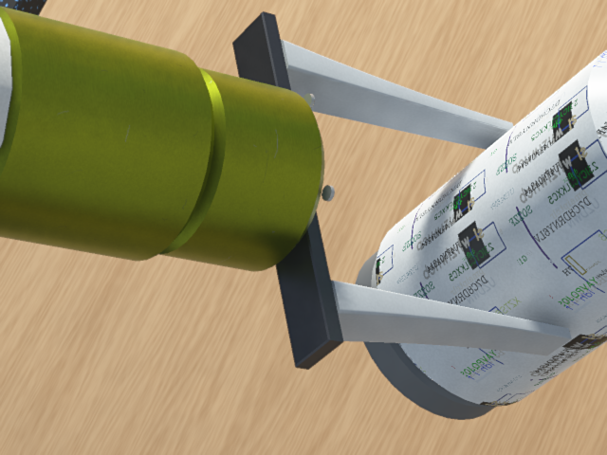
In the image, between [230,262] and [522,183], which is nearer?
[230,262]

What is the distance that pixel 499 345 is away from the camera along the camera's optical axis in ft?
2.11

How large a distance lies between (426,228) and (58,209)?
174 mm

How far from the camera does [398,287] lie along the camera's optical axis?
0.68 metres

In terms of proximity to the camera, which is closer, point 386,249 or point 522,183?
point 522,183

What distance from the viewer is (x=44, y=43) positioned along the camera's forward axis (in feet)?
1.77

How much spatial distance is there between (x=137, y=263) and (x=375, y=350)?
3.661 ft

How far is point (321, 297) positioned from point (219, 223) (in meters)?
0.04

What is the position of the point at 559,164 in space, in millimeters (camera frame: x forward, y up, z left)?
(627, 20, -82)

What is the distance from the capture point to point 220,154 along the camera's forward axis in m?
0.57

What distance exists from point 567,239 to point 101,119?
0.559 feet

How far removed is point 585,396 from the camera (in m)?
1.72

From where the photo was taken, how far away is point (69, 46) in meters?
0.55

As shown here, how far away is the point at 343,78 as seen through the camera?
25.44 inches

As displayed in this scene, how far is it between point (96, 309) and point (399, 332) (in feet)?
3.92

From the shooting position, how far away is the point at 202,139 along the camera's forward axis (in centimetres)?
56.1

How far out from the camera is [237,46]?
2.124 ft

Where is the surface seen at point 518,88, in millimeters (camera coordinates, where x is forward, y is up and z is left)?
(1833, 131, -202)

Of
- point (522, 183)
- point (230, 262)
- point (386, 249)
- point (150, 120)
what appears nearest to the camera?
point (150, 120)

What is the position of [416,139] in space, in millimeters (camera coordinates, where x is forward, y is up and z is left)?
(1823, 82, -106)

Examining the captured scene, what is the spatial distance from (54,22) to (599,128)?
177mm

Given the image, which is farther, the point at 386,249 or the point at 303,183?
the point at 386,249

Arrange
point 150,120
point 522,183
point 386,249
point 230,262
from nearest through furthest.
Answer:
point 150,120
point 230,262
point 522,183
point 386,249
